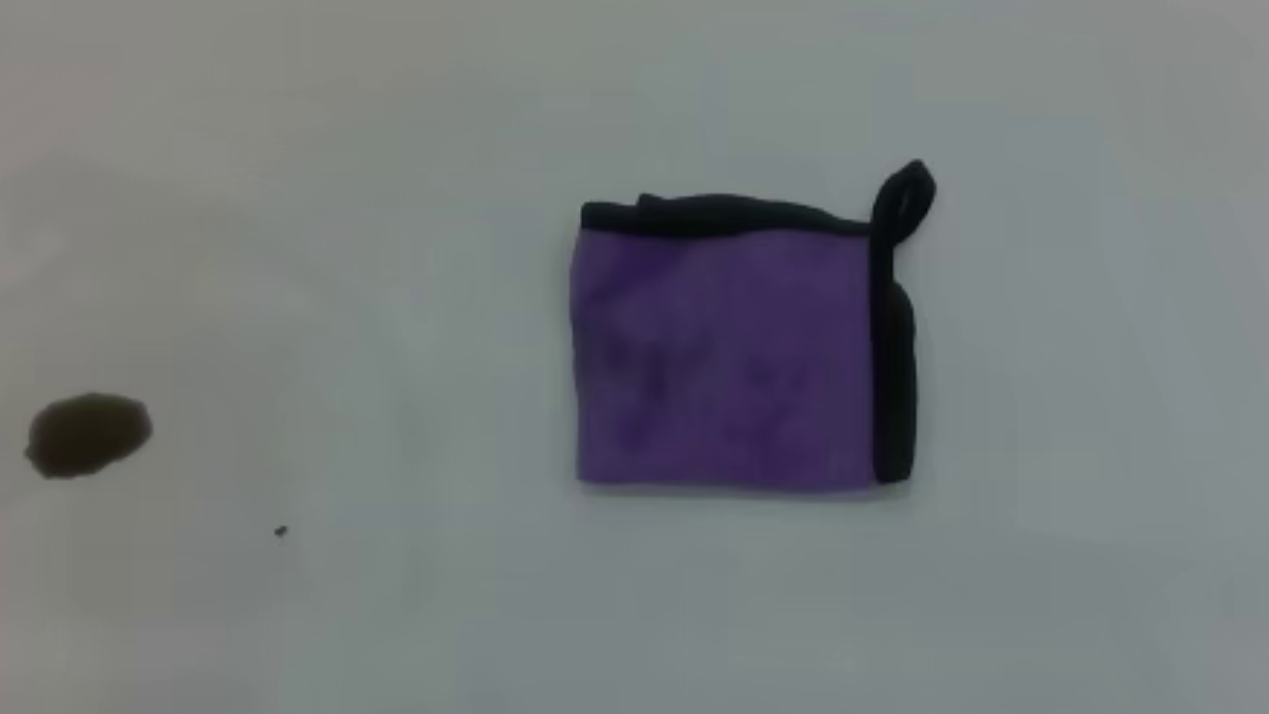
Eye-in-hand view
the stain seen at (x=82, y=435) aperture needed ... 4 cm
